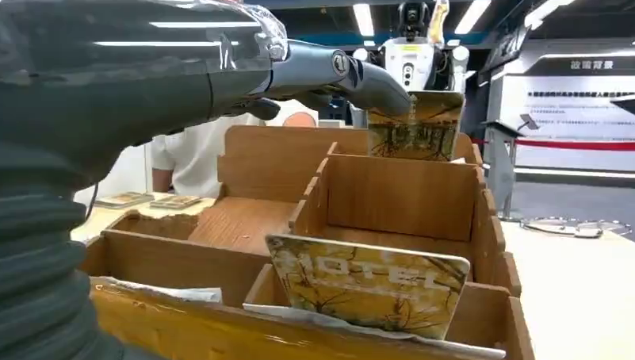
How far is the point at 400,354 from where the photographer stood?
0.379ft

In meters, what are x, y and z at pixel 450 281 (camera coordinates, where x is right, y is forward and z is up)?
(0.036, 0.092, -0.027)

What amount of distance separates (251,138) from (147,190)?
502 mm

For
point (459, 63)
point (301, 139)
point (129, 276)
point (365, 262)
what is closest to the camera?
point (365, 262)

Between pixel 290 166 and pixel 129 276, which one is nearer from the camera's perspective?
pixel 129 276

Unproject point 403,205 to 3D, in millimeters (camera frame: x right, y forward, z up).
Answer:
(60, 239, -18)

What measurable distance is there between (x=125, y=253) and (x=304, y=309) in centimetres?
11.7

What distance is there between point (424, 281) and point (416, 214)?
0.486 ft

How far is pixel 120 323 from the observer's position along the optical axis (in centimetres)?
14.9

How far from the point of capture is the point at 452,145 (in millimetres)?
222

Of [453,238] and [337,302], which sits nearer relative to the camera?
[337,302]

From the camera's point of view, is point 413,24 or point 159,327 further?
point 413,24

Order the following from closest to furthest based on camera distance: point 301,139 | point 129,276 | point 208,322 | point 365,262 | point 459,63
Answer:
point 365,262, point 208,322, point 129,276, point 301,139, point 459,63

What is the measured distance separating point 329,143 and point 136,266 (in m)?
0.16

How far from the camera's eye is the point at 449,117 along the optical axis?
208mm

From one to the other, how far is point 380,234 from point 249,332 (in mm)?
138

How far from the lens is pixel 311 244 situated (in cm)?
9.5

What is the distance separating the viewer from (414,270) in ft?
0.30

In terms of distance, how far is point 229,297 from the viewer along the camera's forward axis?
6.78 inches

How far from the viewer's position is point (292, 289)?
118 mm

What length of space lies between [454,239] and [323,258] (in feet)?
0.54

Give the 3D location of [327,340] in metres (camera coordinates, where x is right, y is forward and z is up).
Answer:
(0.003, 0.123, -0.058)

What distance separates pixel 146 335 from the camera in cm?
14.6
